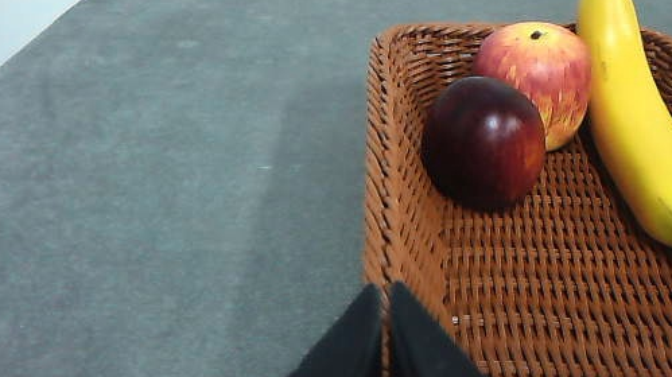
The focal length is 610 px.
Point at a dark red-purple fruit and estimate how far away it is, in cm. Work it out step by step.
Pixel: (485, 136)
Edge pixels: (426, 115), (541, 172)
Size in the image = √((541 - 426)² + (172 - 115)²) = 128 px
Real size ≈ 6.6 cm
Depth = focal length × real size / size in the image = 610 × 6.6 / 128 = 31.5 cm
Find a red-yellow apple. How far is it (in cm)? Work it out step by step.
Pixel: (535, 55)
Edge pixels: (500, 29), (584, 115)
Size in the image = √((584 - 500)² + (115 - 29)²) = 120 px
Real size ≈ 7.0 cm
Depth = focal length × real size / size in the image = 610 × 7.0 / 120 = 35.6 cm
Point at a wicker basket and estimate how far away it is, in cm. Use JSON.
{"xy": [637, 349], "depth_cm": 25.4}
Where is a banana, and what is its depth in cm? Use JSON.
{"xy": [664, 181], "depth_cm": 29.4}
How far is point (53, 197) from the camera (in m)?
0.341
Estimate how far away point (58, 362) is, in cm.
25.0
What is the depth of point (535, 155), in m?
0.309
